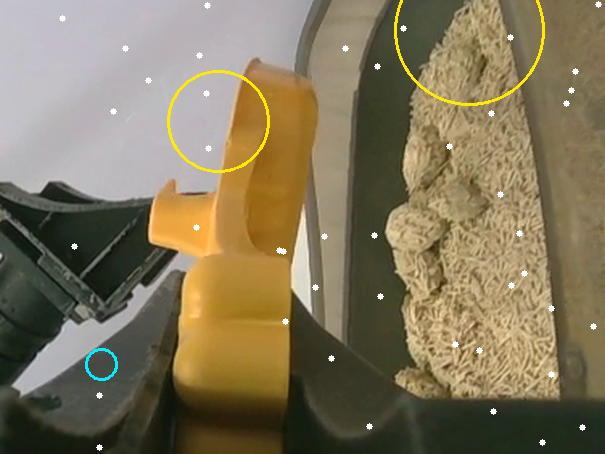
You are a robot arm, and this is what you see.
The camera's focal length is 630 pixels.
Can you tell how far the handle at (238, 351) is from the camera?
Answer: 93 mm.
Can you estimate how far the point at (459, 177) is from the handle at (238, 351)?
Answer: 274 mm.
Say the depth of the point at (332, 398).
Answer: 78 mm.
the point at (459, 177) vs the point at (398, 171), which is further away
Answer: The point at (398, 171).
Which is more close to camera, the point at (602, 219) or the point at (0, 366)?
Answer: The point at (602, 219).
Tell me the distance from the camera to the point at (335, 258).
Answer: 382 mm.
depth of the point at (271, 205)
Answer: 199 mm.
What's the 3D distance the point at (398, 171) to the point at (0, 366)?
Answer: 285 mm.
